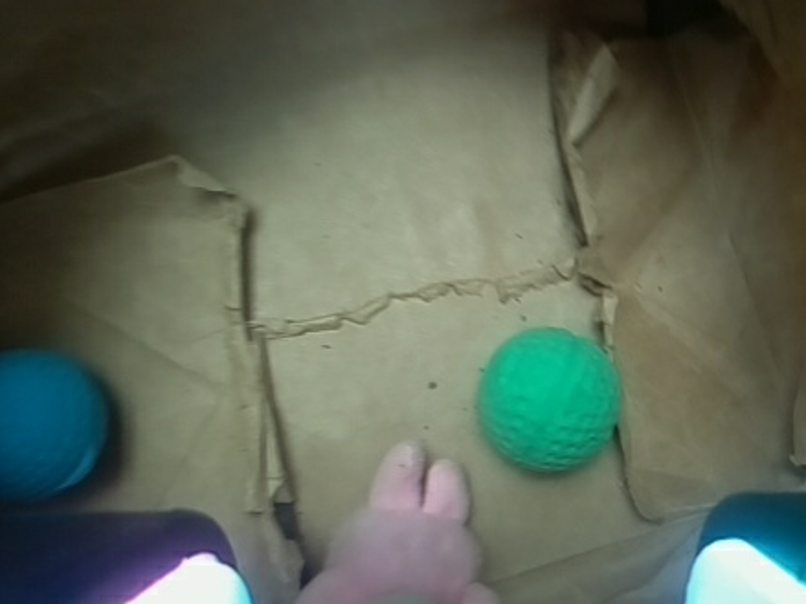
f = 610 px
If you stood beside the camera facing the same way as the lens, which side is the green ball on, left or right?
right
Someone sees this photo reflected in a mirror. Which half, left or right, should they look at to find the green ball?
left
